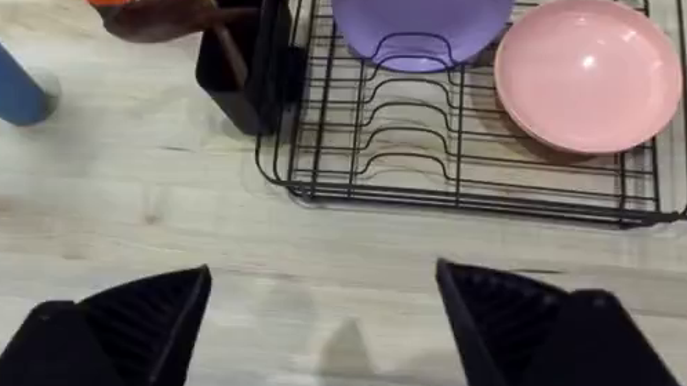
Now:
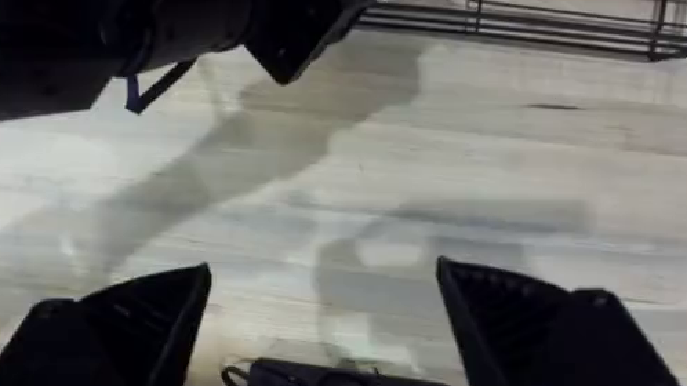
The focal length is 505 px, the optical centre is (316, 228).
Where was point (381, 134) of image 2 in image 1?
[374, 300]
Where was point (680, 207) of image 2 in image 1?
[679, 369]
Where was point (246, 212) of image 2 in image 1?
[242, 381]
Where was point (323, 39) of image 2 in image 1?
moved
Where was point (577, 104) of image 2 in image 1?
[559, 269]
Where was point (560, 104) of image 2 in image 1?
[543, 269]
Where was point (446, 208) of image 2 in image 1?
[443, 374]
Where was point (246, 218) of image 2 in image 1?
out of view
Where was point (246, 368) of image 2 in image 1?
out of view
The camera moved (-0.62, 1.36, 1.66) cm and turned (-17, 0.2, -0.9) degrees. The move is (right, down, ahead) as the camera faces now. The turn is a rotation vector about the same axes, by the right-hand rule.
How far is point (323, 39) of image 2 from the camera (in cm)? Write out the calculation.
Same point in image 1: it moved, so can't triangulate
Estimated depth ≈ 28.3 cm
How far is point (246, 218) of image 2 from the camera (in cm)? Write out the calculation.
Same point in image 1: out of view, so can't triangulate
Estimated depth ≈ 50.4 cm
